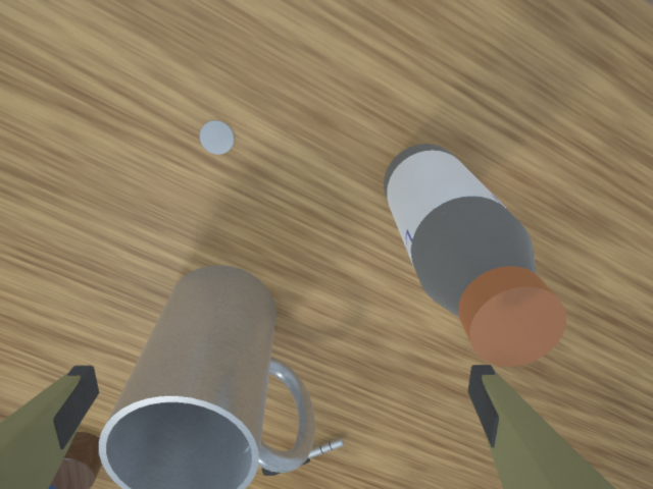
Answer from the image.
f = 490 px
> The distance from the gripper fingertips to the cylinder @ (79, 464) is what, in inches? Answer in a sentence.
From the fingertips, the distance to the cylinder @ (79, 464) comes to 11.1 inches.
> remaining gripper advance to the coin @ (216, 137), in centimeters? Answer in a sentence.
The along-axis distance from the fingertips to the coin @ (216, 137) works out to 15.7 centimeters.
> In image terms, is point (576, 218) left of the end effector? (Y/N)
N.
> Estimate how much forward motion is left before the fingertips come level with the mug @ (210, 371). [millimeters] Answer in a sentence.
Along the gripper's pointing direction, the mug @ (210, 371) lies ahead of the fingertips by 68 millimeters.
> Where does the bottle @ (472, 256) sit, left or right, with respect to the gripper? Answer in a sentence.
For alignment with the bottle @ (472, 256), the direction of travel is right.
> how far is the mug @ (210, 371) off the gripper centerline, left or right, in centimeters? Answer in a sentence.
For the fingers to line up with the mug @ (210, 371), the hand should shift 3.9 centimeters to the left.
